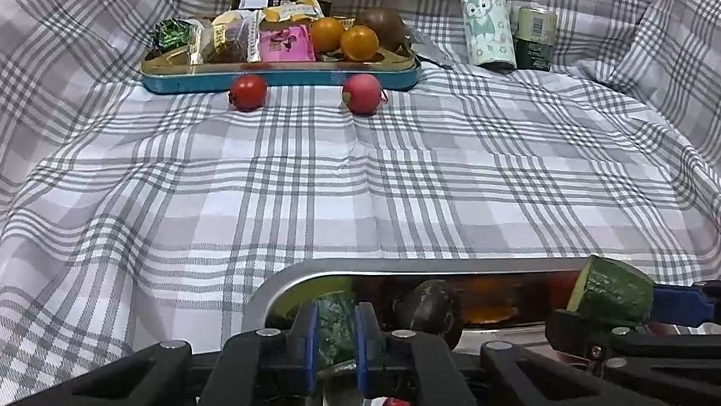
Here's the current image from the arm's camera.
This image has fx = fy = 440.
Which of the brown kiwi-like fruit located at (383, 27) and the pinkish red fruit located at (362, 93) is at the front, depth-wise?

The pinkish red fruit is nearer the lens.

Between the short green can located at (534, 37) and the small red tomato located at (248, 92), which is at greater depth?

the short green can

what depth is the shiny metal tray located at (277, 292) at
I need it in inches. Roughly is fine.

The depth is 8 inches.

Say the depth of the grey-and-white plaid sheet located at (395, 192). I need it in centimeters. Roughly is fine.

Close to 31 centimeters.

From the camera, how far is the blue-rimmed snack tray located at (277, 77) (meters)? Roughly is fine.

It's 0.42 meters away.

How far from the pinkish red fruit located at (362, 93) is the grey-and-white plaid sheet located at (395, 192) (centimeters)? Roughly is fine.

It comes to 12 centimeters.

